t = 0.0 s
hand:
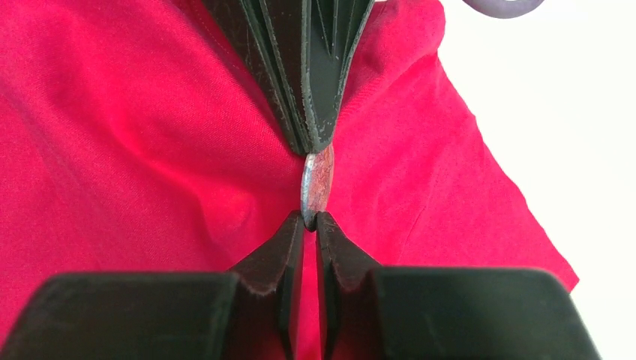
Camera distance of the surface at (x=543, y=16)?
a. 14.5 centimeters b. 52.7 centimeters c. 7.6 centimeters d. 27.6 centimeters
d. 27.6 centimeters

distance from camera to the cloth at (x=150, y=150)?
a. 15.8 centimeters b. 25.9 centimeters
a. 15.8 centimeters

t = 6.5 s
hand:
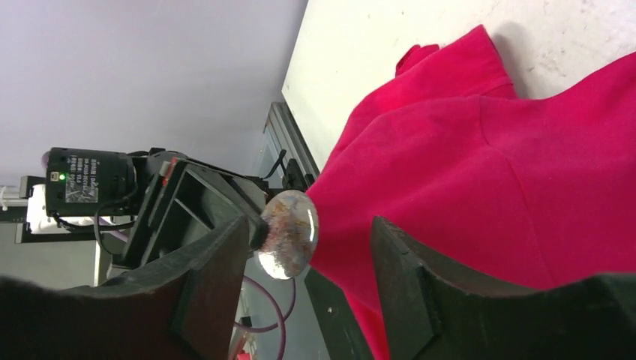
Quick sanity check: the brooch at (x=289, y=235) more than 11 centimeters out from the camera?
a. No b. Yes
b. Yes

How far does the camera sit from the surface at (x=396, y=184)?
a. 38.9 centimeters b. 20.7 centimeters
b. 20.7 centimeters

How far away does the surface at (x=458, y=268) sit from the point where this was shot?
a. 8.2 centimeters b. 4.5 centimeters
a. 8.2 centimeters

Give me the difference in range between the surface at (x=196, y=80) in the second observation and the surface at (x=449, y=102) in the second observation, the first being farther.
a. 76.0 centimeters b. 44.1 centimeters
b. 44.1 centimeters

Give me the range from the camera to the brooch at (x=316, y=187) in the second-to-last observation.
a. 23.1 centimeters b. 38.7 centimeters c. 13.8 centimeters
c. 13.8 centimeters

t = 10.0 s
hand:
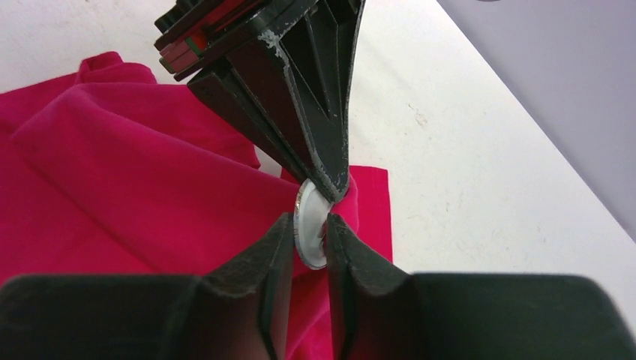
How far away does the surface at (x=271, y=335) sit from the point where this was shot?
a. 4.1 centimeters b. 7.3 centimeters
b. 7.3 centimeters

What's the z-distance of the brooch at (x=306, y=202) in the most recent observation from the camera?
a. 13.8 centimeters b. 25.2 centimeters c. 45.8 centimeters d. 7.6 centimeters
a. 13.8 centimeters

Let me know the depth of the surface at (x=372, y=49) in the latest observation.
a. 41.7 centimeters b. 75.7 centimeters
a. 41.7 centimeters

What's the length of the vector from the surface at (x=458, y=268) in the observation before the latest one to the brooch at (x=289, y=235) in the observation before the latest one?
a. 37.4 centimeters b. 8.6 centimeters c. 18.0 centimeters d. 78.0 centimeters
b. 8.6 centimeters

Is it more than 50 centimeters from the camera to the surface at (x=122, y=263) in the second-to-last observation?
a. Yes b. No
b. No

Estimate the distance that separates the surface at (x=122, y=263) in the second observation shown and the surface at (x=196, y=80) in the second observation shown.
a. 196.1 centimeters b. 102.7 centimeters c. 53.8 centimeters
c. 53.8 centimeters

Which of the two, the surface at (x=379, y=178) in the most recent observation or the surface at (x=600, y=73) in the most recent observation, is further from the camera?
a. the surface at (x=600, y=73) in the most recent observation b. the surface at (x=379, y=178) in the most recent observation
a. the surface at (x=600, y=73) in the most recent observation

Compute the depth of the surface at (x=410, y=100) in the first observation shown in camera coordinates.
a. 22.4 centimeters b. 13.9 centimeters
a. 22.4 centimeters

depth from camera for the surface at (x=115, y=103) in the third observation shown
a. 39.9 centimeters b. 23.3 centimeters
b. 23.3 centimeters

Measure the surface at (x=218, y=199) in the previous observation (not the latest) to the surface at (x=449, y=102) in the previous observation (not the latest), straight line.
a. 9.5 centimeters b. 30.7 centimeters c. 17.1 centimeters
c. 17.1 centimeters

